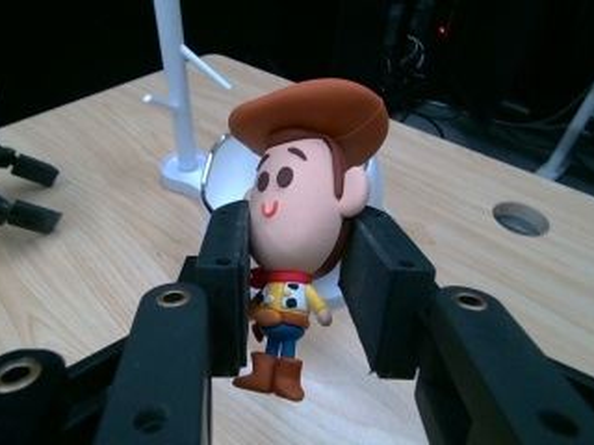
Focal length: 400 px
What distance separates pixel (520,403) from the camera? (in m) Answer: about 0.049 meters
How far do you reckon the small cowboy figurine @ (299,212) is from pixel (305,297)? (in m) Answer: about 0.019 meters
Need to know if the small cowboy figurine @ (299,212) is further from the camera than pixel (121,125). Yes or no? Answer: no
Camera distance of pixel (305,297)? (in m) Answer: about 0.091 meters
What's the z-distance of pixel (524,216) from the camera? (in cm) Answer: about 42.0 centimeters
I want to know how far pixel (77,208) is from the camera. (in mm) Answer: about 384 millimeters
